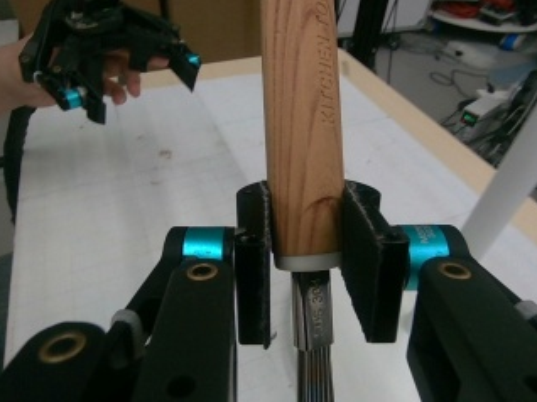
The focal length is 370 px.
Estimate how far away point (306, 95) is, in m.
0.099
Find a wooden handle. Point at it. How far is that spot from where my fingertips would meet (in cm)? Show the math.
Where the fingertips would meet: at (295, 220), depth ~ 11.2 cm
Wooden handle: at (299, 68), depth ~ 9.9 cm
Ahead = object depth - fingertip depth = 9.9 - 11.2 = -1.3 cm
Right of the fingertips ~ 0.0 cm
Down from the fingertips ~ -4.2 cm
Straight-line distance = sqrt(ahead**2 + right**2 + down**2) = sqrt((-1.3)**2 + 0.0**2 + (-4.2)**2) = 4.4 cm
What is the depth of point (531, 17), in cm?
258.6
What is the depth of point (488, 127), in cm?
163.5
